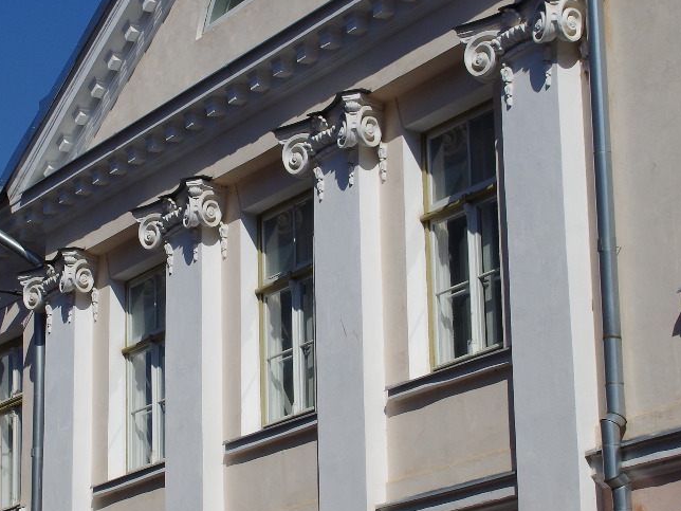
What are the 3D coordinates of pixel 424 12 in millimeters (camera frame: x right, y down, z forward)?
(567, -1647, 13502)

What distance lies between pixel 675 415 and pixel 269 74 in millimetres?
4840

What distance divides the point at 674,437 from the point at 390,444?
2734 mm

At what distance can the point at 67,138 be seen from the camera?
17.6 metres

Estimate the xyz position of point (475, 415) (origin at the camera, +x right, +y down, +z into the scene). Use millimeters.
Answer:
(849, 1009, 12677)

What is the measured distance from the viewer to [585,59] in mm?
12222

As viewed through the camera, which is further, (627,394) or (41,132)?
(41,132)

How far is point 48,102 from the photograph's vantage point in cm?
1765

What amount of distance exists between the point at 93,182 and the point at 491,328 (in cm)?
510

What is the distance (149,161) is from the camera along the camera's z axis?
16391mm

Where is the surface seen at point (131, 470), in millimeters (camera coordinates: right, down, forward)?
(-1735, 1785, 16483)

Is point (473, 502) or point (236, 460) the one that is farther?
point (236, 460)

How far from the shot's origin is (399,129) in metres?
13.8

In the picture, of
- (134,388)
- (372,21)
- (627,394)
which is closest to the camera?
(627,394)

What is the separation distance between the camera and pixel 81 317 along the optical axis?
56.5ft

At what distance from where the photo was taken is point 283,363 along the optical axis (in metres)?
15.0

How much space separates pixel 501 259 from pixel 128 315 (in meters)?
5.14

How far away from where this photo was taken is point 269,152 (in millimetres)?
14908

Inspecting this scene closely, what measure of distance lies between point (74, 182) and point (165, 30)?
5.13 feet

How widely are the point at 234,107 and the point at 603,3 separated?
155 inches

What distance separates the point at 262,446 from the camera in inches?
579

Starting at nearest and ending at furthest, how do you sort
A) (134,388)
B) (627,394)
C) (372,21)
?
(627,394) < (372,21) < (134,388)
